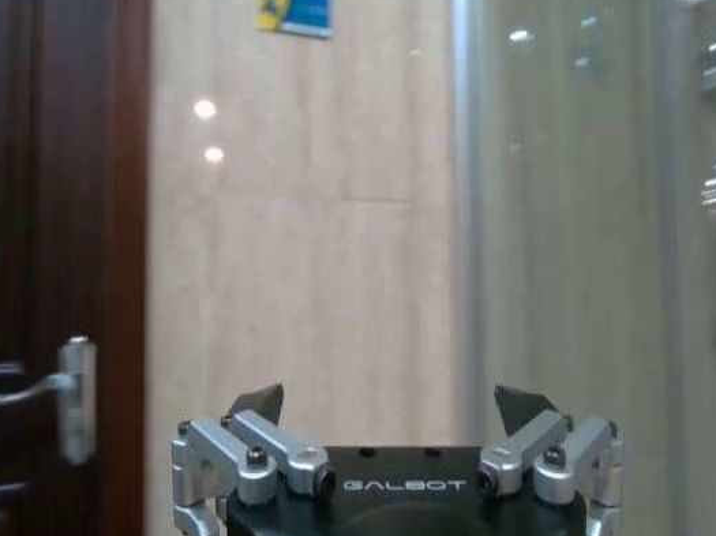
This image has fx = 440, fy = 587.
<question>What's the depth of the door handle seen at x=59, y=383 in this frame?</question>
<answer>about 69.1 centimetres</answer>
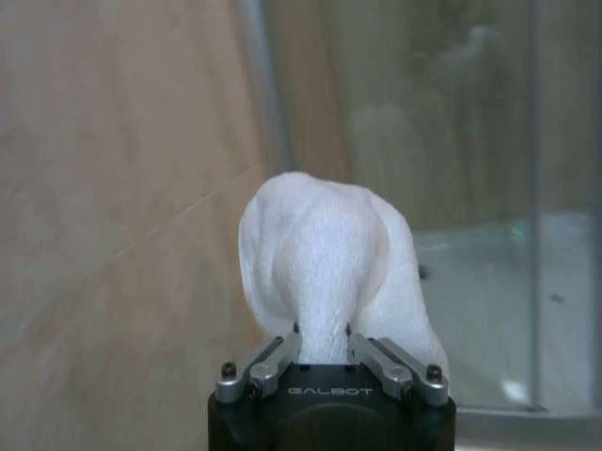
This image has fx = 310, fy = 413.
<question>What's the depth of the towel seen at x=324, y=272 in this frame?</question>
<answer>about 18.6 centimetres</answer>
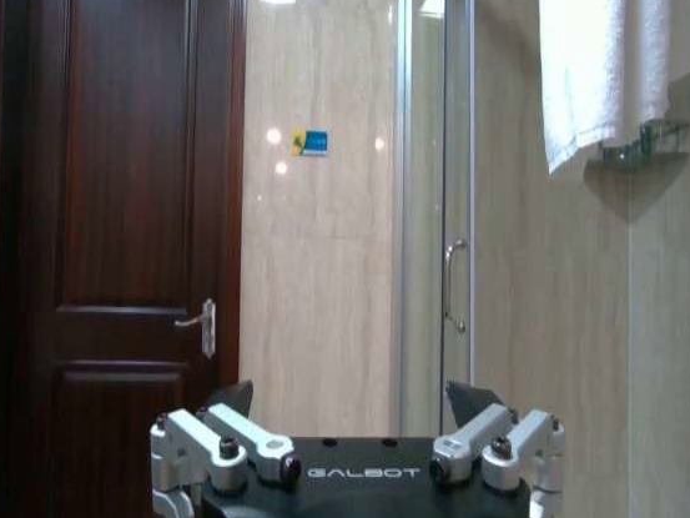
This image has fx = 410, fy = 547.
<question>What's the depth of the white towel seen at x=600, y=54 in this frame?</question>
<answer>about 60.9 centimetres</answer>
